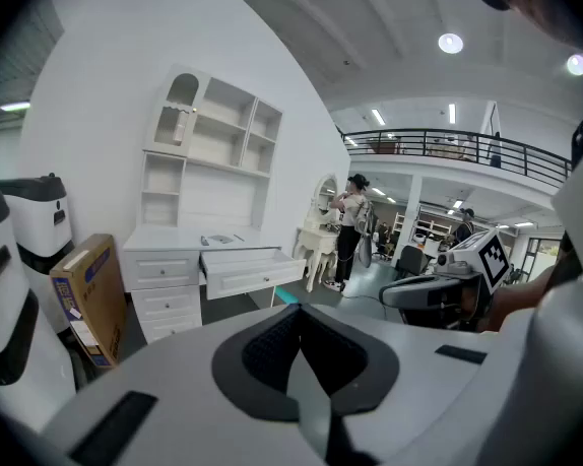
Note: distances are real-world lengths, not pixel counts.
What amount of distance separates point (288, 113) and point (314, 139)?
50.5cm

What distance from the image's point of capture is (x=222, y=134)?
45.63 inches

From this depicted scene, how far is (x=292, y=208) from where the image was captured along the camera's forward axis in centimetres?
193.9

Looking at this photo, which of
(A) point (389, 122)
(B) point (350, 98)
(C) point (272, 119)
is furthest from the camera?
(A) point (389, 122)

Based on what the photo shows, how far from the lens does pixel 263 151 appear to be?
1.400 m

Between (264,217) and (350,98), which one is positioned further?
(350,98)

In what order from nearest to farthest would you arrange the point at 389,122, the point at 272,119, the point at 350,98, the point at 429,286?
the point at 429,286, the point at 272,119, the point at 350,98, the point at 389,122

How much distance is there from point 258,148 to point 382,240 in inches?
191.71

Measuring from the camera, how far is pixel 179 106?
0.701m

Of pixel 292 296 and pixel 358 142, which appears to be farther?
pixel 358 142

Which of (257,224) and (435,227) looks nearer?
(257,224)

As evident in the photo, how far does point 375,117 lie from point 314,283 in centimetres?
465.3

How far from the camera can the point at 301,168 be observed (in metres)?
1.839

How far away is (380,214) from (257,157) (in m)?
5.247

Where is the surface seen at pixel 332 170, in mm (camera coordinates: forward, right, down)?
(2265, 645, -995)

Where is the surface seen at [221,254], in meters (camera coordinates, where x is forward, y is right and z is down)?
(0.923, -0.438, 0.135)

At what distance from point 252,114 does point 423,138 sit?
4552mm

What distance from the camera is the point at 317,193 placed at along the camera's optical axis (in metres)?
2.130

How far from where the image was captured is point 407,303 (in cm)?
15.2

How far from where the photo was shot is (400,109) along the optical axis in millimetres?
2683

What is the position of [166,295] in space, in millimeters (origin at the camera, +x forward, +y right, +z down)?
(705, -711, 359)

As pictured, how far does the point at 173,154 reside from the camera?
80.3 cm

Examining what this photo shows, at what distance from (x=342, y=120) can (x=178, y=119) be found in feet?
15.710
